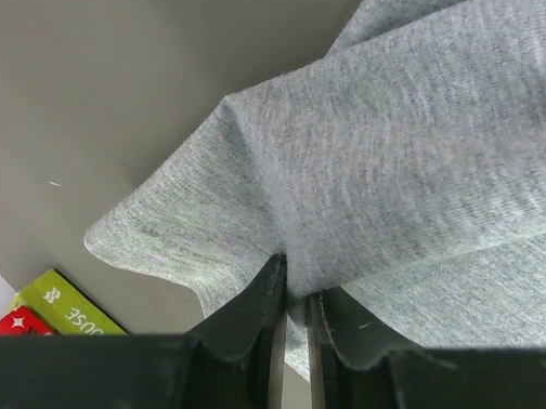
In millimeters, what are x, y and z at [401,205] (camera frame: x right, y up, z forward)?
(33, 0, 109)

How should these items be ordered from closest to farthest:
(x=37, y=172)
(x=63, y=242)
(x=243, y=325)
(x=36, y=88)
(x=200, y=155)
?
1. (x=243, y=325)
2. (x=200, y=155)
3. (x=36, y=88)
4. (x=37, y=172)
5. (x=63, y=242)

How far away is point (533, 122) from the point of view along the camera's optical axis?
95 mm

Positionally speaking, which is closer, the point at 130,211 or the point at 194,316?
the point at 130,211

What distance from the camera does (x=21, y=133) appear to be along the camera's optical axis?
18.5cm

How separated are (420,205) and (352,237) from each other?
2.1 centimetres

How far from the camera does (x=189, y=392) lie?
0.126ft

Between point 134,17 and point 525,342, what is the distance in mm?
158

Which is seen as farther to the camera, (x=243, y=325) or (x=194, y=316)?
(x=194, y=316)

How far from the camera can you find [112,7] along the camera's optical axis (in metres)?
0.134

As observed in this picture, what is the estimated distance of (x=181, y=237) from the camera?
160mm

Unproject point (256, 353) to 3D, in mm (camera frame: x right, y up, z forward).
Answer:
(-3, -24, 69)

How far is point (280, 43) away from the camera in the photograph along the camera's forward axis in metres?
0.116

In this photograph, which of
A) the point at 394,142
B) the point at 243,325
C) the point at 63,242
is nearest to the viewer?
the point at 243,325

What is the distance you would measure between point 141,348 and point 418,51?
9.4 cm

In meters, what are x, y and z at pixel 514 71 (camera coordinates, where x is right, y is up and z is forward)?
(0.055, 0.030, 0.093)

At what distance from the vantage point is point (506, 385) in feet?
0.100

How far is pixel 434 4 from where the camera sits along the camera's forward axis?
0.096 m

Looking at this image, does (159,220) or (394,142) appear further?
(159,220)

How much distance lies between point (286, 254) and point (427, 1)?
0.271 feet

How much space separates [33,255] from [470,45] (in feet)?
0.770

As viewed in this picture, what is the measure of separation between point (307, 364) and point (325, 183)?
9.4 cm

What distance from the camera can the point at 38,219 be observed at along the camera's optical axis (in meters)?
0.214
